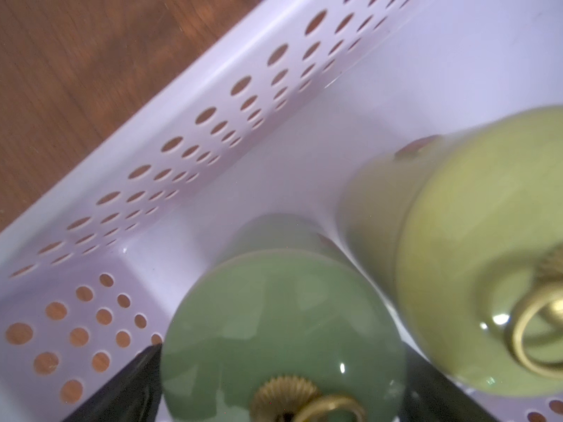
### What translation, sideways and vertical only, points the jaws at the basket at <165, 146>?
Shift it 4.0 centimeters to the left and 7.1 centimeters up.

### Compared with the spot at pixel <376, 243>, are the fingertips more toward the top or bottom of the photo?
The fingertips are nearer the bottom of the photo than the spot at pixel <376, 243>.

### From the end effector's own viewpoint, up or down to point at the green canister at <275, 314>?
Shift up, then it points at the green canister at <275, 314>.

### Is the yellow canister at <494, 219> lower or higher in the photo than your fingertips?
The yellow canister at <494, 219> is higher in the photo.

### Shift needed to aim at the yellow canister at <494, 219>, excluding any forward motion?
Adjust 5.6 centimeters to the right and 6.0 centimeters up.

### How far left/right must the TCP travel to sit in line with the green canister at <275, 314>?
Best guess: 0.1 centimeters to the left.

